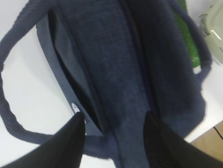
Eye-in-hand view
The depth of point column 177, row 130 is 15 cm.
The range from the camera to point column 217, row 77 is 41 cm.
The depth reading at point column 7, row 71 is 29 cm.
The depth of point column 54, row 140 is 8 cm.
